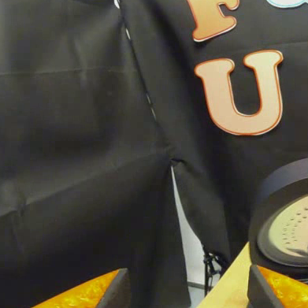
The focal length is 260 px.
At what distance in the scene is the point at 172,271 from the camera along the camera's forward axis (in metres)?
1.19

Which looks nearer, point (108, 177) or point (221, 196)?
point (108, 177)

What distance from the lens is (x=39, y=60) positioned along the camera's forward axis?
690mm

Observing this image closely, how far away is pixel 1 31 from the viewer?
1.881 feet

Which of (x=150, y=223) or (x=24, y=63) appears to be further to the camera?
(x=150, y=223)

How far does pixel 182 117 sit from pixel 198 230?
0.61 m

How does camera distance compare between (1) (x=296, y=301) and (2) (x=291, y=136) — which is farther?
(2) (x=291, y=136)

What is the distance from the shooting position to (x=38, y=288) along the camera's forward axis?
574 millimetres

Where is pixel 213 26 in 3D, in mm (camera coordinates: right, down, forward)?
(206, -548, 814)

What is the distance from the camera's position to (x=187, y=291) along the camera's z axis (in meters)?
1.26

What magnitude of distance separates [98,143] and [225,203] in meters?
0.63

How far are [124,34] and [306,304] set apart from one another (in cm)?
124.0

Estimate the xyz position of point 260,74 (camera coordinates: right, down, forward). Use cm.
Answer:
(34.2, -30.2, 73.6)

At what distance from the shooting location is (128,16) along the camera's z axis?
1.06 m

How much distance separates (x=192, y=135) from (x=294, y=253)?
2.540 ft

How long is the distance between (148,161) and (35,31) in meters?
0.71

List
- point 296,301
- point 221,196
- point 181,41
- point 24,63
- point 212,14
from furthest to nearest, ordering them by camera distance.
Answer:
point 221,196 → point 181,41 → point 212,14 → point 24,63 → point 296,301

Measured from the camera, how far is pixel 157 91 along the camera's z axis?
106.7 centimetres

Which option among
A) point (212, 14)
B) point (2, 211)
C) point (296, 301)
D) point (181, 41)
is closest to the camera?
point (296, 301)

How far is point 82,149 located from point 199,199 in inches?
23.83

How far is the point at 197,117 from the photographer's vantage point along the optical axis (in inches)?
40.17

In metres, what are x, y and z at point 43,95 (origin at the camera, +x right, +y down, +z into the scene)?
(-0.335, -0.199, 0.690)

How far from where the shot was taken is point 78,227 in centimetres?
71.3
